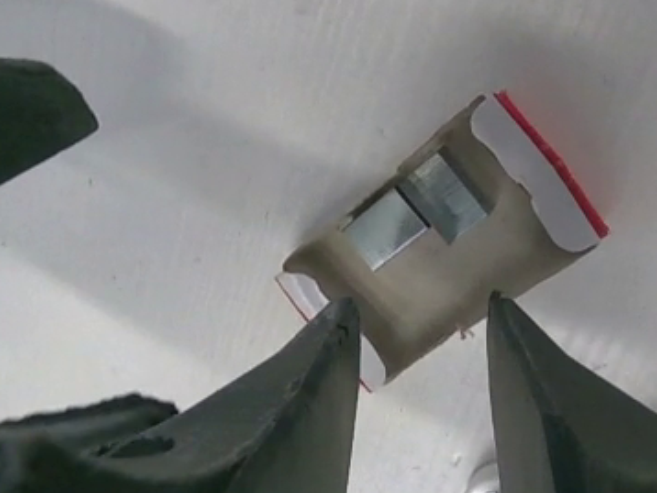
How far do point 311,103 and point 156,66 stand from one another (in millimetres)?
44

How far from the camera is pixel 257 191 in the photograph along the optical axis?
186 millimetres

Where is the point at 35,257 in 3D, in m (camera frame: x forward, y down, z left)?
(0.227, 0.003, 0.087)

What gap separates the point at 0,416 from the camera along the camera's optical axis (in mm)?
260

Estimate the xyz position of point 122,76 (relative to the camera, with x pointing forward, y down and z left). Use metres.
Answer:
(0.192, -0.044, 0.053)

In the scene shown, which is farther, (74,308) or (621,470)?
(74,308)

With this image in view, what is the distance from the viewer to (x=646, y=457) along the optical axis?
0.067m

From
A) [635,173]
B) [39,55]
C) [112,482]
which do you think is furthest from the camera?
[39,55]

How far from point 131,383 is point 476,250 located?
0.398ft

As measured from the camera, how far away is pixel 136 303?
21.6 cm

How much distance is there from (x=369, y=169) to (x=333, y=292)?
0.032 meters

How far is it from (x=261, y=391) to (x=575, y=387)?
0.042 meters

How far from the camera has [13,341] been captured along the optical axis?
0.801ft

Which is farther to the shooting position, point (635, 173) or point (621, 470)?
point (635, 173)

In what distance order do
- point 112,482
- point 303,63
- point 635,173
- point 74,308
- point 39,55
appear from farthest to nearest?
point 74,308 → point 39,55 → point 303,63 → point 635,173 → point 112,482

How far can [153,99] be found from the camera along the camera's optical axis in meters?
0.191

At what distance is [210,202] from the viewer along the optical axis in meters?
0.193

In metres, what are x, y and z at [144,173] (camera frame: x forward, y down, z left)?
(0.199, -0.020, 0.049)

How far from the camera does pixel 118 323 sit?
22.2 centimetres

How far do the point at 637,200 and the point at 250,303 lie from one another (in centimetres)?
10.5

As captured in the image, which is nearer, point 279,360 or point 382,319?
point 279,360

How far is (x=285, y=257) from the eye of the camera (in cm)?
18.9
